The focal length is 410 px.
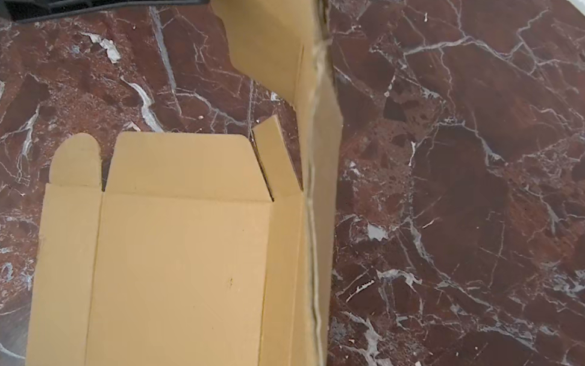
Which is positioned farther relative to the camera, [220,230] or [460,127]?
[460,127]

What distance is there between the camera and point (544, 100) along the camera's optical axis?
0.45 meters

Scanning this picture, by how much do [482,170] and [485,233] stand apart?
0.211 ft

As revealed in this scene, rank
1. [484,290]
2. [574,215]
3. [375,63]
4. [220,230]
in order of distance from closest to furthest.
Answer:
1. [220,230]
2. [484,290]
3. [574,215]
4. [375,63]

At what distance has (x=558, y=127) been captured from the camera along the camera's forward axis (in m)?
0.44

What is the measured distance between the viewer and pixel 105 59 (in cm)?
46.4

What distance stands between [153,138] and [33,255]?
14.7cm

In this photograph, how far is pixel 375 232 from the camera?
1.270 feet

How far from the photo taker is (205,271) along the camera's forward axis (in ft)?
1.09

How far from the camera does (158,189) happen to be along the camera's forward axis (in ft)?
1.21

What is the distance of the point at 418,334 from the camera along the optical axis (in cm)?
34.8

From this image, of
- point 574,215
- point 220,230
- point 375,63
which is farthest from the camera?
point 375,63

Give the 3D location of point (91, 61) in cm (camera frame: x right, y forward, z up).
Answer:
(-21.4, 46.3, 11.6)

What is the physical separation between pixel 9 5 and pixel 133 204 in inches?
8.60

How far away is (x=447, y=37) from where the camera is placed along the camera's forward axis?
0.49m

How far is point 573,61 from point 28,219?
0.59 meters

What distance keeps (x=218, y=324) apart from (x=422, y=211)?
21.8cm

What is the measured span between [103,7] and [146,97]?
0.28 meters

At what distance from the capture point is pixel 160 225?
355mm

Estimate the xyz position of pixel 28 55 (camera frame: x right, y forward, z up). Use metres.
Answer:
(-0.279, 0.464, 0.122)

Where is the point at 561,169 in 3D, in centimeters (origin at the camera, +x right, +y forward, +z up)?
(27.8, 41.9, 1.1)

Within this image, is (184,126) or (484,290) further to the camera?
(184,126)

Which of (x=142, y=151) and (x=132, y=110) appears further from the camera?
(x=132, y=110)
